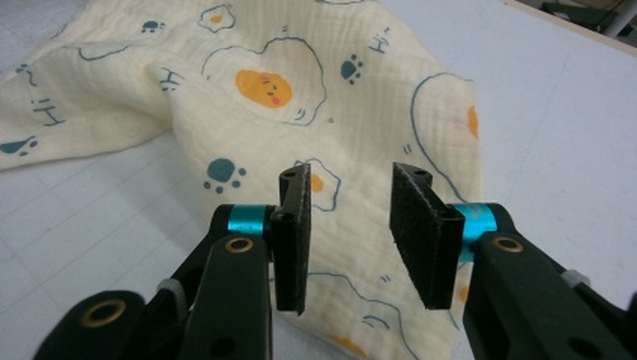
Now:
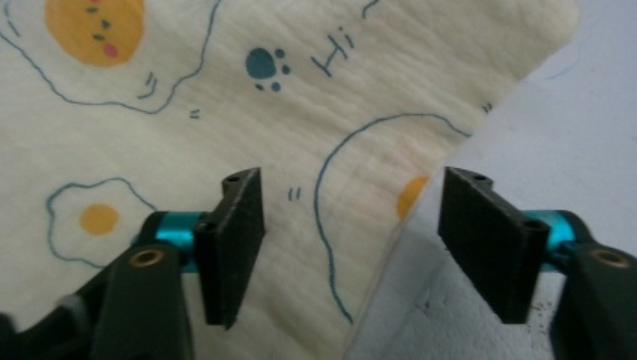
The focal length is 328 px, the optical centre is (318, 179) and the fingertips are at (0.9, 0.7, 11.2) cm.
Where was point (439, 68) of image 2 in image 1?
[332, 80]
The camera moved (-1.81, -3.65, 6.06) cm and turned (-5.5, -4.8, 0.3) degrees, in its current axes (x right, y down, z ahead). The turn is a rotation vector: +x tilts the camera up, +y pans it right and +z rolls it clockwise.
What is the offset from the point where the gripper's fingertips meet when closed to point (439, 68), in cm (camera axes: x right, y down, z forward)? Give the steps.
In image 1: (332, 80)
Lens distortion: small
With the camera's turn undone = (332, 80) rotated by (5.5, 4.8, -0.3) degrees = (360, 43)
Parallax in x = 360 - 439 = -79 px
Pixels from centre = 360 - 318 = 42 px
Depth = (focal length * move right - pixels from centre * move ahead) / parallax = (328 * (-1.81) - 42 * 6.06) / (-79) = (-593.68 - 254.52) / (-79) = -848.2 / (-79) = 10.7 cm
Right of the camera = (x - centre x) * depth / focal length = (439 - 318) * 10.7 / 328 = 3.9 cm
Down from the camera = (y - centre y) * depth / focal length = (68 - 179) * 10.7 / 328 = -3.6 cm
Offset = (right, down, depth) - fingertips = (3.9, -3.6, 10.7) - (0.9, 0.7, 11.2) = (3.0, -4.3, -0.5) cm
Between the fingers? no
